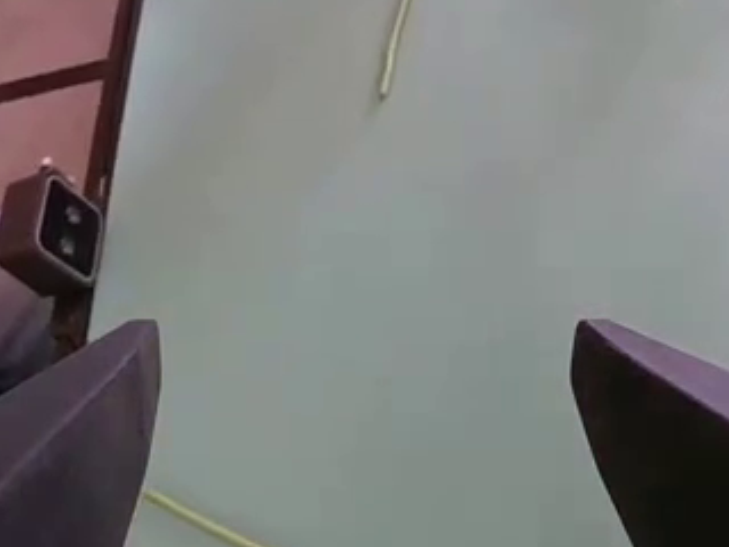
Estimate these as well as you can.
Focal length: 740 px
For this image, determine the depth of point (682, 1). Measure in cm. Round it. Maybe 36 centimeters.
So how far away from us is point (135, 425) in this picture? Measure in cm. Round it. 9 centimeters or so.
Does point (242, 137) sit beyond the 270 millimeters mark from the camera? yes
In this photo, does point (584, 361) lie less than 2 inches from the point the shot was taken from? no
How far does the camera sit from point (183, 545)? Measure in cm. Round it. The depth is 30 centimeters.
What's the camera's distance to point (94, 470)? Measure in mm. Somewhere near 80 millimeters.
